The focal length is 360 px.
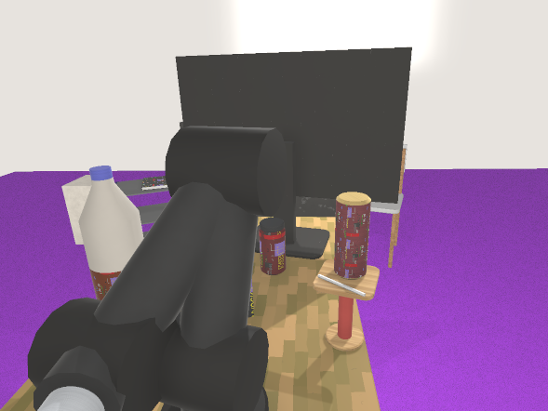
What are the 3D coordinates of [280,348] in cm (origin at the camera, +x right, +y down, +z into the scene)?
(1.1, 24.3, 60.9)

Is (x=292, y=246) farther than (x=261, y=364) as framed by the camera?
Yes

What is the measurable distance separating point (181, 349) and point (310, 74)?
64.7cm

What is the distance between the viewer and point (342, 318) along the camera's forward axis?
0.598 m

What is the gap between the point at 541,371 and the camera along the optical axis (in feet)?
5.551

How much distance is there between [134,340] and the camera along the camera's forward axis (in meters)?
0.361

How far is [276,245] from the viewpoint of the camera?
797mm

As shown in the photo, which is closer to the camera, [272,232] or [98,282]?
[98,282]

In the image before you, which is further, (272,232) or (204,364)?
(272,232)

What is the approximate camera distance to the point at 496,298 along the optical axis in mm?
2235

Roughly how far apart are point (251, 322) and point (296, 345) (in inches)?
4.07

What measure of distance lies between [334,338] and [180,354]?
0.991 feet

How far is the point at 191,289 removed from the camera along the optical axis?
1.361 ft

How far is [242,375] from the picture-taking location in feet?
1.290

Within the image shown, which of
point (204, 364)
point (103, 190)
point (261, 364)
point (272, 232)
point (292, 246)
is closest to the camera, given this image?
point (204, 364)

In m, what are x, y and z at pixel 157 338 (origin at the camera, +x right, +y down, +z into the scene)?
(-0.128, 0.146, 0.397)

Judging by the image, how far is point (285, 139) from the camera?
888 mm

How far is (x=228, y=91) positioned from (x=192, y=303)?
0.623 metres

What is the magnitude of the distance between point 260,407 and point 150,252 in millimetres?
250

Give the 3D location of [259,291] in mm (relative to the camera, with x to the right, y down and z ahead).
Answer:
(-32, 185, 769)

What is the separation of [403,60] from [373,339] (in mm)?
1601

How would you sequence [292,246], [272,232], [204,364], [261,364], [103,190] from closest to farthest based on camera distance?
[204,364] < [261,364] < [103,190] < [272,232] < [292,246]

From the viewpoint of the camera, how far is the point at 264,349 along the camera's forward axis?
458 mm
